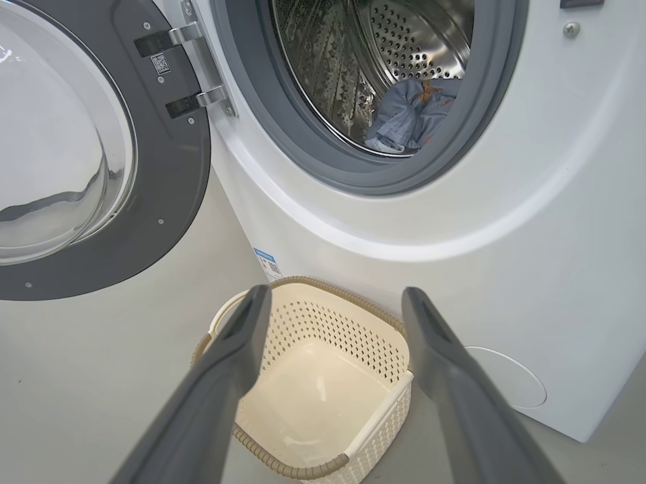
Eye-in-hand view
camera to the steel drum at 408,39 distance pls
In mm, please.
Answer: 540 mm.
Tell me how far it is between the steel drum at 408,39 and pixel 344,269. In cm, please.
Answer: 40.3 cm.
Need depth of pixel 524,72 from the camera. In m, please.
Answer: 0.207 m.
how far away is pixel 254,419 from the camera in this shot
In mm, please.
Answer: 491 mm.
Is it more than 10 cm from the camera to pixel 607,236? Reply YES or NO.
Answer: YES.
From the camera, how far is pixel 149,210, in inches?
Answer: 18.0 in.
